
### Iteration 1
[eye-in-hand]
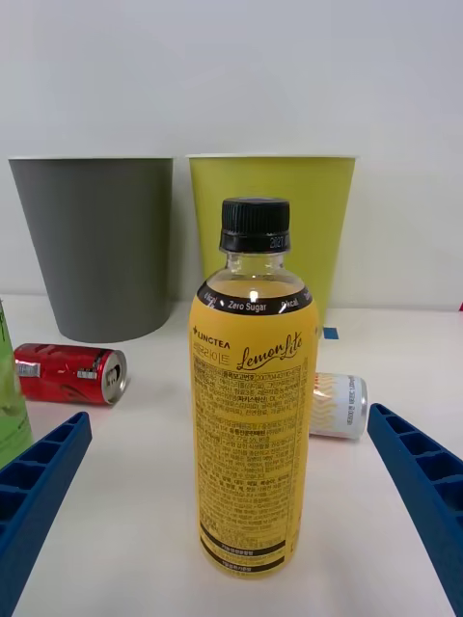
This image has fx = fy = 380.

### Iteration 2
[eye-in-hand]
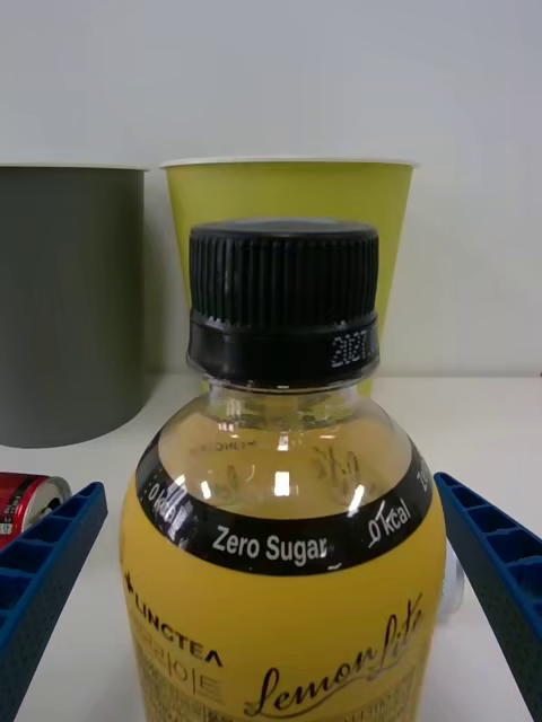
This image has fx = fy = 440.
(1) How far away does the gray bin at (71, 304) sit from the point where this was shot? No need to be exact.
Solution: The camera is separated from the gray bin at (71, 304) by 14 inches.
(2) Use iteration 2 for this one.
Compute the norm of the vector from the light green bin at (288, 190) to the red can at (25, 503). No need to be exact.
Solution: The Euclidean distance from the light green bin at (288, 190) to the red can at (25, 503) measures 10 inches.
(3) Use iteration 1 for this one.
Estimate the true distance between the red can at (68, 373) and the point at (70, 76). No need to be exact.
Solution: From the red can at (68, 373) to the point at (70, 76) it is 16 inches.
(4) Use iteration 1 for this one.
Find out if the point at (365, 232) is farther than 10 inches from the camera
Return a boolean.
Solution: True
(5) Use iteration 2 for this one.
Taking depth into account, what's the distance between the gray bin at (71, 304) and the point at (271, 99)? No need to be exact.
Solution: Going straight from the gray bin at (71, 304) to the point at (271, 99) covers 10 inches.
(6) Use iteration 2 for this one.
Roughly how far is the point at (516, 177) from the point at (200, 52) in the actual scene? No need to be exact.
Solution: distance from the point at (516, 177) to the point at (200, 52) is roughly 13 inches
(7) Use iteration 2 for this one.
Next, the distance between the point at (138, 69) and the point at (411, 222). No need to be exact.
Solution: From the point at (138, 69) to the point at (411, 222) it is 12 inches.
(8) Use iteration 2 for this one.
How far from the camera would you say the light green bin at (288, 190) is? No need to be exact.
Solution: Looking through the camera, the light green bin at (288, 190) is about 11 inches away.
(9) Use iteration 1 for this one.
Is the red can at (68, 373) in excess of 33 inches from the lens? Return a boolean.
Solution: False
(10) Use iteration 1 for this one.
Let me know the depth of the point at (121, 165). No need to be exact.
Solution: The point at (121, 165) has a depth from the camera of 16 inches.
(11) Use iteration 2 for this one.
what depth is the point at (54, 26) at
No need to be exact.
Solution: The distance from the camera to the point at (54, 26) is 15 inches.
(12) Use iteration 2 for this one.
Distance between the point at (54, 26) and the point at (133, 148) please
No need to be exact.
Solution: The Euclidean distance from the point at (54, 26) to the point at (133, 148) measures 4 inches.
